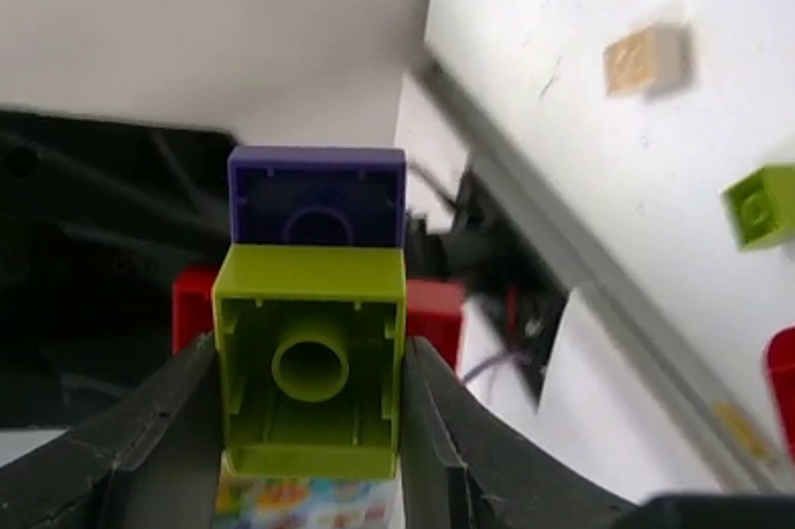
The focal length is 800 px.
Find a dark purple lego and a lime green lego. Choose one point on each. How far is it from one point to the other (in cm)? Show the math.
Dark purple lego: at (297, 195), depth ≈ 14.5 cm
Lime green lego: at (307, 317), depth ≈ 13.4 cm
Offset across the image ≈ 2.1 cm
Depth offset = 14.5 - 13.4 = 1.1 cm
Distance = sqrt(offset across the image^2 + depth offset^2) = sqrt(2.1^2 + 1.1^2) = 2.4 cm
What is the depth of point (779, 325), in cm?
38.9
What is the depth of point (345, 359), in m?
0.13
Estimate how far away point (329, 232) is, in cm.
14.7
